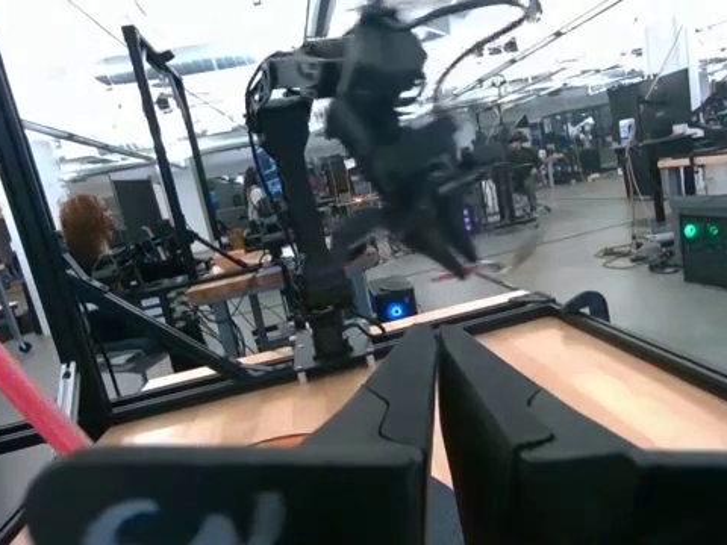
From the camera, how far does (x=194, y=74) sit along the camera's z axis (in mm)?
4908

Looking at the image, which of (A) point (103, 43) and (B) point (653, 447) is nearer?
(B) point (653, 447)

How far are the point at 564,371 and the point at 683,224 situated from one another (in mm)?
3883

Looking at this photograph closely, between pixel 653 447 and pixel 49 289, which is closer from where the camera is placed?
pixel 653 447

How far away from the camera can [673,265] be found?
13.797ft

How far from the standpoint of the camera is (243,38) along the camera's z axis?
15.833 ft

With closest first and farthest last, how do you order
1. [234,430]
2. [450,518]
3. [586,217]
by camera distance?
1. [450,518]
2. [234,430]
3. [586,217]

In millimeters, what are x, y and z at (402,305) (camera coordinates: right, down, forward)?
(272, 223, 3369)

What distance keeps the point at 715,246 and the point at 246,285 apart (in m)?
3.476

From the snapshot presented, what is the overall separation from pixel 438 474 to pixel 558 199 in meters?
5.937

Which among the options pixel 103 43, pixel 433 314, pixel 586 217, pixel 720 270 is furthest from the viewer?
pixel 586 217

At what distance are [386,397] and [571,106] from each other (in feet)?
20.803

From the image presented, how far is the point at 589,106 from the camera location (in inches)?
218.07

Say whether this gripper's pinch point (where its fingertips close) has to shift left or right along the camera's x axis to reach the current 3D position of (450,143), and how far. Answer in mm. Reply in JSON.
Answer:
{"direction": "right", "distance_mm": 66}

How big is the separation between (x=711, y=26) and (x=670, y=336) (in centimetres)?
310.6

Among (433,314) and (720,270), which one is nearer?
(433,314)

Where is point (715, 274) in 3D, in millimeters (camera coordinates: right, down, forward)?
(2678, 18, 3548)

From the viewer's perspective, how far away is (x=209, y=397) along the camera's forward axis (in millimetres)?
846

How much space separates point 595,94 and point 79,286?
604.7 centimetres

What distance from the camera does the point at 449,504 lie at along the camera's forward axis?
41.3 cm

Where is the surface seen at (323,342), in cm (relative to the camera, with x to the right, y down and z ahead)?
(-6.3, 11.3, 79.6)

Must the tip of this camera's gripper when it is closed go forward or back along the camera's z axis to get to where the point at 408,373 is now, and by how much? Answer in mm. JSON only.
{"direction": "back", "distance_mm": 30}

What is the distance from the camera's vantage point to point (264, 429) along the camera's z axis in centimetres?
67.2

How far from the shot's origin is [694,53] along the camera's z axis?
4280 millimetres

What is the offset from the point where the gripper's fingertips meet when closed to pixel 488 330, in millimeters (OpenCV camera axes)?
(203, 84, 738)

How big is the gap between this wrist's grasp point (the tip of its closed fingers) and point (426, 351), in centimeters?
2.1

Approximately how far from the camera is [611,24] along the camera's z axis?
5.272m
